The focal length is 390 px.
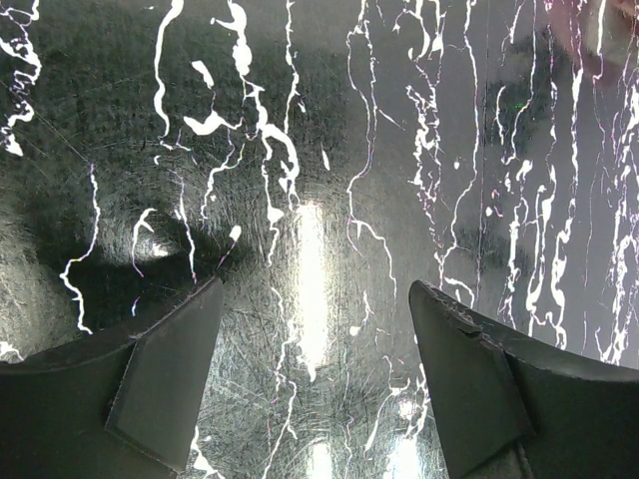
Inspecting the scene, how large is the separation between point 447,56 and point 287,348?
198mm

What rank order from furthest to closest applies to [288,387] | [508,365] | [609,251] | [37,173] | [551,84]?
[609,251] > [551,84] > [288,387] > [37,173] > [508,365]

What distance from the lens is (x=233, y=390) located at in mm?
183

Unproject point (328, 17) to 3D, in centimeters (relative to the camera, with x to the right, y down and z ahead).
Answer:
(0.4, -11.1, 19.0)

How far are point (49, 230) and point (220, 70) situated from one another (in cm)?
9.1

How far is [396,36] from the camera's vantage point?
0.21 metres

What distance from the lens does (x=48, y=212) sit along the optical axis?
0.14 metres

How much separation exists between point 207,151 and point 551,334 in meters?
0.34

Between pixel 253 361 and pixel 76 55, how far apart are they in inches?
5.68

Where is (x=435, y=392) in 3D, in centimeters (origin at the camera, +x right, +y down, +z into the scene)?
(3.6, 4.7, 12.1)

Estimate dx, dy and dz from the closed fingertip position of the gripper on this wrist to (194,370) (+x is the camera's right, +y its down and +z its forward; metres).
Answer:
(-0.036, 0.019, -0.032)

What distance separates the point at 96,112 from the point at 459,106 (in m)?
0.21

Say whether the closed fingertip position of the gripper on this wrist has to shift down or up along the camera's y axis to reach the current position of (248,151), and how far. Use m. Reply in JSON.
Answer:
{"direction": "up", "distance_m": 0.061}

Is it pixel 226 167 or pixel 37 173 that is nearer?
pixel 37 173

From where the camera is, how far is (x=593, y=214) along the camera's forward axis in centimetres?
36.8

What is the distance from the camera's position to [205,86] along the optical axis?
161 millimetres

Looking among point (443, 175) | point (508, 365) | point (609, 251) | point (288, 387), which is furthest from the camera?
point (609, 251)

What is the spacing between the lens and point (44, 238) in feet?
0.45

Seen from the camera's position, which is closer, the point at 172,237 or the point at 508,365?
the point at 508,365

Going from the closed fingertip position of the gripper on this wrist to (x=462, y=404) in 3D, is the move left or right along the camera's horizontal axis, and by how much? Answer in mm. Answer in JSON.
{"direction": "right", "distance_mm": 38}

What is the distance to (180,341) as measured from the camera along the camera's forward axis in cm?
10.6

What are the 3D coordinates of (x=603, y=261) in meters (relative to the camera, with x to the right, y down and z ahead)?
(0.287, 0.019, 0.391)

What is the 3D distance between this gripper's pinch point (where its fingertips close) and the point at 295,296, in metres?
0.05

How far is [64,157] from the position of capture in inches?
5.41

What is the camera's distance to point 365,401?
0.23 m

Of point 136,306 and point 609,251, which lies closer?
point 136,306
